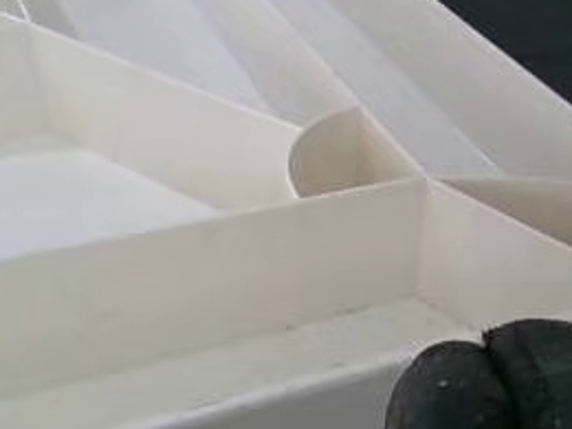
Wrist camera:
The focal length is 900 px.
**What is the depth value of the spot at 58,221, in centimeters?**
25.9 centimetres

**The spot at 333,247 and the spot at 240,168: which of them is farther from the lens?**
the spot at 240,168

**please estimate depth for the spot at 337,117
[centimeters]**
23.8 centimetres

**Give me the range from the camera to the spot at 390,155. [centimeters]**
23.0 centimetres

